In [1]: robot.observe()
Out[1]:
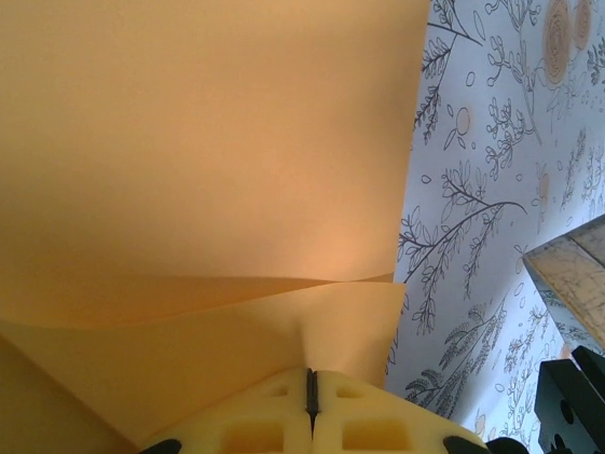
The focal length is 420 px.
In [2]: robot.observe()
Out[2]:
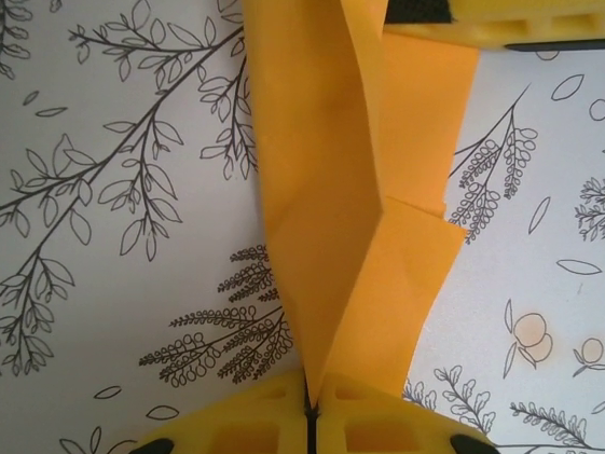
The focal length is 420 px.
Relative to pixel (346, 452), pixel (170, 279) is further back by 30mm.
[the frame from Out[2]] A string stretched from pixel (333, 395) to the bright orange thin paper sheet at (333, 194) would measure 42mm.
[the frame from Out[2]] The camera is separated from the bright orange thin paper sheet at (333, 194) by 94mm.
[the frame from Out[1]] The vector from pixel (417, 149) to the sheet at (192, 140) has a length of 70mm.
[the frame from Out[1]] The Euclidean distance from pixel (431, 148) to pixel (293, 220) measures 59mm.
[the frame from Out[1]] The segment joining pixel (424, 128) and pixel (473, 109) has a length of 32mm.
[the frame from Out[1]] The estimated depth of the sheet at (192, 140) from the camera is 70mm.
